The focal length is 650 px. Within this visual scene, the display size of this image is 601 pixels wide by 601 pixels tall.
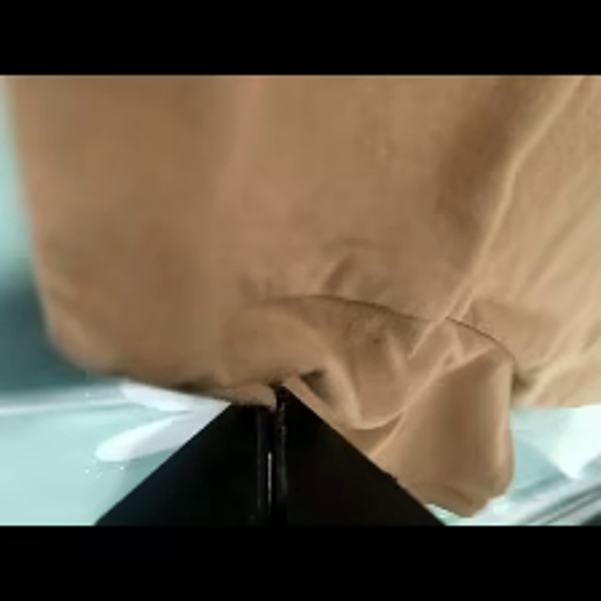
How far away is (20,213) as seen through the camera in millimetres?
108
